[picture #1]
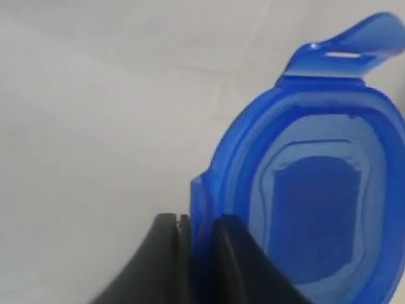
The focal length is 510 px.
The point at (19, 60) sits 41.2 centimeters from the camera.
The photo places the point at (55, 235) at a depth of 41.0 centimeters.
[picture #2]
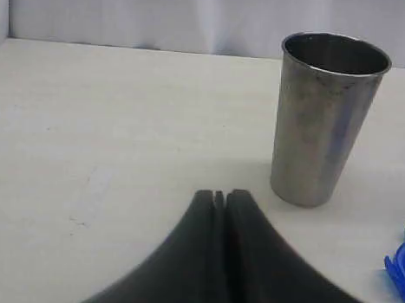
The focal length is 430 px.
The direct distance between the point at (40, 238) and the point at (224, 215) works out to 29.0 centimeters.
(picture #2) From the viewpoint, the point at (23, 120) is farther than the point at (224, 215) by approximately 38.6 centimeters.
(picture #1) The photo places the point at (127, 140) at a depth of 43.2 centimeters.
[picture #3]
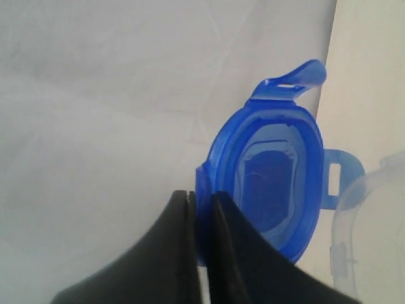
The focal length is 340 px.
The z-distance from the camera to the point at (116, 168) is 43.4 centimeters.
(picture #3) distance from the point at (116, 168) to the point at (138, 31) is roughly 18.7 centimeters
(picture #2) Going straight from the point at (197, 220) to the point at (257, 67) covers 57.5 centimeters.
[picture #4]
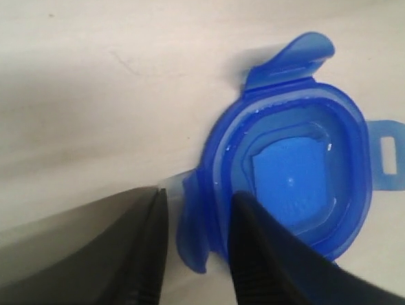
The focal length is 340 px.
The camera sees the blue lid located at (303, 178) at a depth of 14.9 centimeters.
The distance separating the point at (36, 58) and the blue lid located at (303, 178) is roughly 11.2 centimeters.
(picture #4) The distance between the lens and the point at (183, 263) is 13.3 centimeters.
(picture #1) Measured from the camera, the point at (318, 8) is 49.1 centimeters away.
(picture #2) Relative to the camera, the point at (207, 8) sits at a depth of 64.2 centimeters.
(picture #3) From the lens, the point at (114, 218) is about 42.6 centimeters away.
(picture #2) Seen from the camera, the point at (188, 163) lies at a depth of 44.0 centimeters.
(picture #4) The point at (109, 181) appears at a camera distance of 11.7 centimeters.
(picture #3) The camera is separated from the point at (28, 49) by 41.6 centimeters.
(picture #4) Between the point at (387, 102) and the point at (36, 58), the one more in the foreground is the point at (36, 58).
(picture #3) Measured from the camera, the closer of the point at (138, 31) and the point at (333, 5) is the point at (138, 31).
